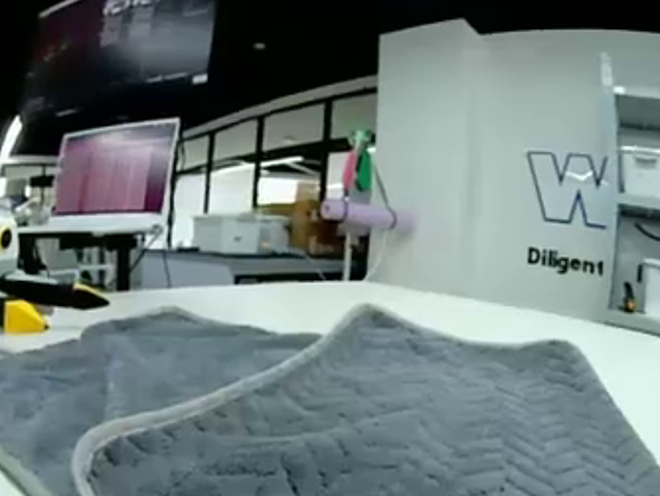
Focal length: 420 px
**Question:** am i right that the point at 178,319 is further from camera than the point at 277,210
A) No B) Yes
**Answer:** A)

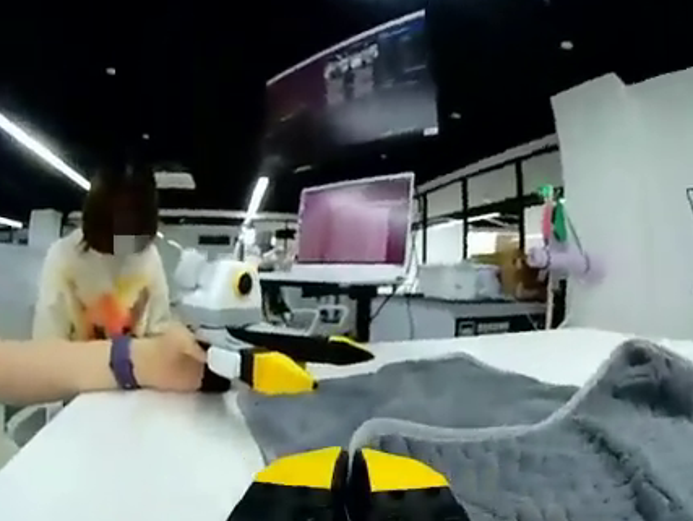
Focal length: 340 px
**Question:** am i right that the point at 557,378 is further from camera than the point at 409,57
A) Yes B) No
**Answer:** B)

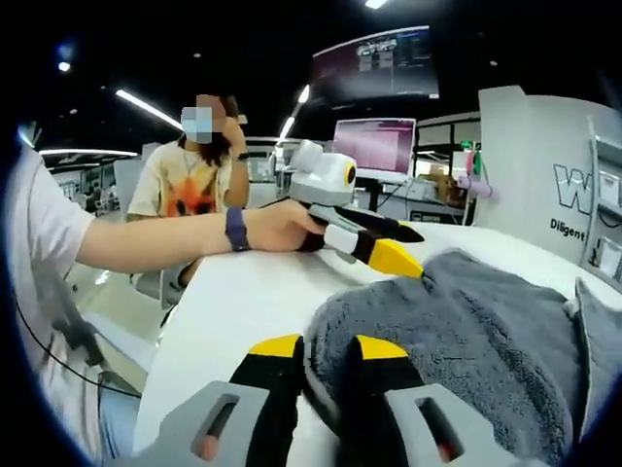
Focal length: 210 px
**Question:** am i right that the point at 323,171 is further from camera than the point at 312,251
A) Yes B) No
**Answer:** B)

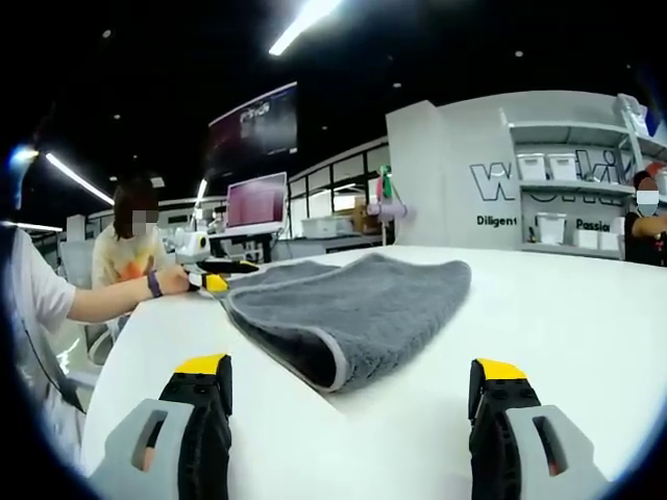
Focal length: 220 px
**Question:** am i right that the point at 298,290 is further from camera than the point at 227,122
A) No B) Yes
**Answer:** A)

